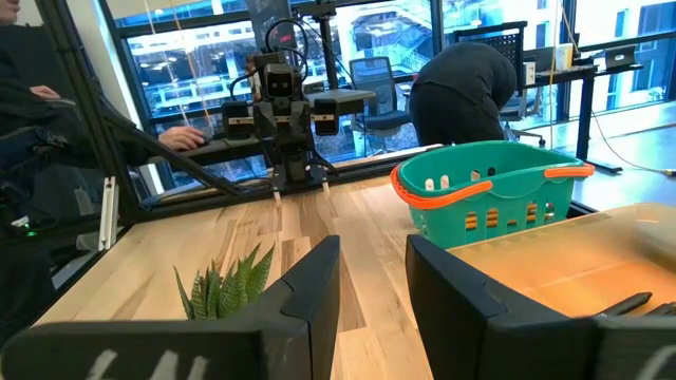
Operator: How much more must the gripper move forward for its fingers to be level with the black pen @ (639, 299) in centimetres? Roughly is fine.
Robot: Measured along the approach axis, the fingertips are short of the black pen @ (639, 299) by 16 cm.
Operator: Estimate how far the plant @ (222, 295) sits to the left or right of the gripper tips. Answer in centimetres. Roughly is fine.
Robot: For the fingers to line up with the plant @ (222, 295), the hand should shift 10 cm left.
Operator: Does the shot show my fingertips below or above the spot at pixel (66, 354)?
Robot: The fingertips appear above the spot at pixel (66, 354) in the shot.
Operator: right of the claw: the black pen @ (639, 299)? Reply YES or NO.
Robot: YES.
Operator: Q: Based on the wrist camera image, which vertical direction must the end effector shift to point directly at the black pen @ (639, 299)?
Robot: In the gripper's camera frame, the direction toward the black pen @ (639, 299) is down.
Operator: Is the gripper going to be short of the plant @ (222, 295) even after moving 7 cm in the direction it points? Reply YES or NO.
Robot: YES.
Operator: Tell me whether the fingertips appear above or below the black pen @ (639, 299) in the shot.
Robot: In the shot, the fingertips are above the black pen @ (639, 299).
